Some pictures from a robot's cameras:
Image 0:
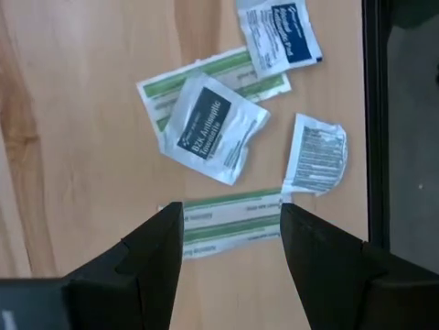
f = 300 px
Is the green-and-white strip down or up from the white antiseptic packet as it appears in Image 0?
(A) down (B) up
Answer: (A) down
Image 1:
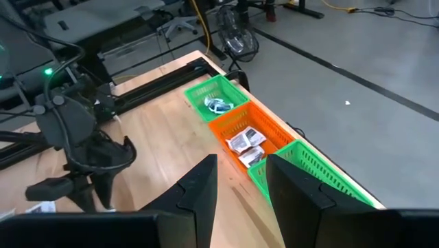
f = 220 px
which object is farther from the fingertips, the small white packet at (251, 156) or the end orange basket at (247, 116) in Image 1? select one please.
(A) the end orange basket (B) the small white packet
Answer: (A) the end orange basket
